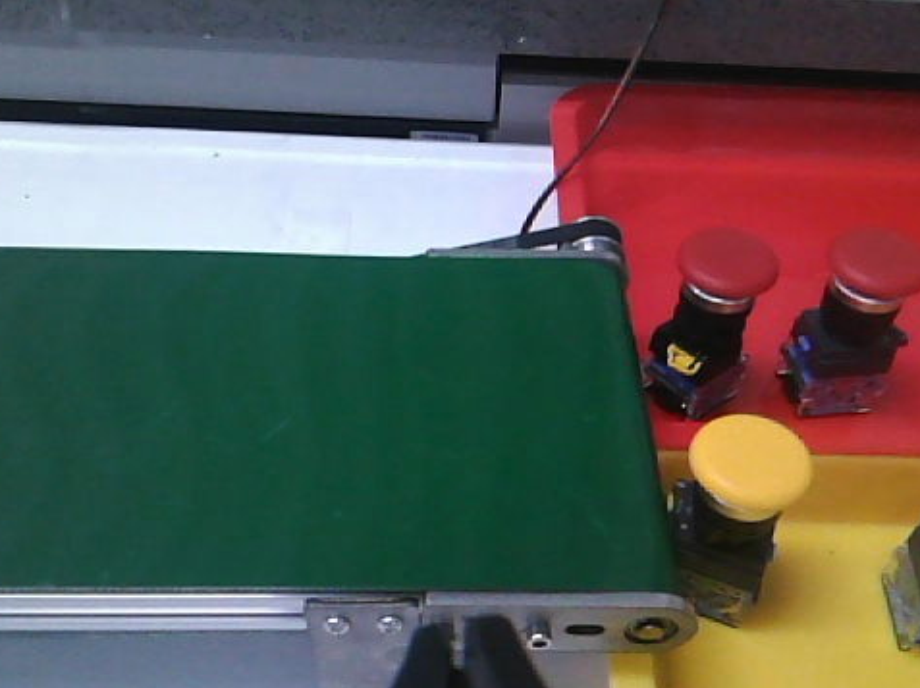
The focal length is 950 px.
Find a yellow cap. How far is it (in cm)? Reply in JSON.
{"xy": [755, 467], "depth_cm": 29.7}
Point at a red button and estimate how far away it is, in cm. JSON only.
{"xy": [724, 261], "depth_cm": 36.0}
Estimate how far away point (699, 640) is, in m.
0.343
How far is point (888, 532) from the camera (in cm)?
37.8
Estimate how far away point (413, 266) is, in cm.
36.1
